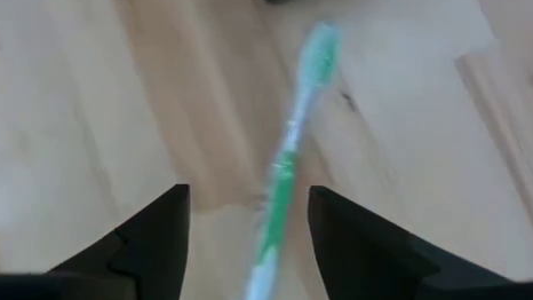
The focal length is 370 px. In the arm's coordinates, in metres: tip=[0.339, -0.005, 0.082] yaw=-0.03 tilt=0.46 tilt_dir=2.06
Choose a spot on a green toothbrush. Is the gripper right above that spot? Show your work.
Green toothbrush: pixel (288, 174)
Spot straight below the gripper: (274, 177)
Error right in the picture ≈ 0.007 m
Error up in the picture ≈ 0.002 m
Picture right, in the arm's axes = (cos(yaw), sin(yaw)) = (cos(-0.03), sin(-0.03)) = (1.000, -0.030)
Picture up, in the arm's axes = (-sin(yaw), cos(yaw)) = (0.030, 1.000)
Move = error right × picture right + error up × picture up = 0.007 × (1.000, -0.030) + 0.002 × (0.030, 1.000) = (0.007, 0.002) m
Target = tip + move = (0.339, -0.005) + (0.007, 0.002) = (0.346, -0.003) m
Length of the move = √(0.007² + 0.002²) = 0.007 m
Lined up (within 0.02 m)? 0.007 < 0.02, so yes
